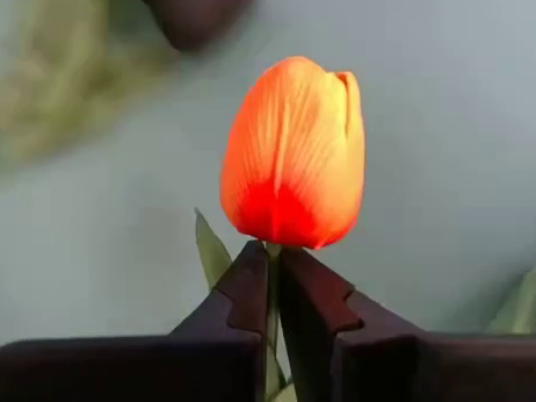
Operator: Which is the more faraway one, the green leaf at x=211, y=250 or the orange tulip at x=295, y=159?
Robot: Probably the green leaf.
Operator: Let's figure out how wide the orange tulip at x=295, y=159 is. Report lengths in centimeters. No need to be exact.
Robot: Probably around 3 cm.
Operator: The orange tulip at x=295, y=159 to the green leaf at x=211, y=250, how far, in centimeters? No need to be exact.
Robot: About 9 cm.
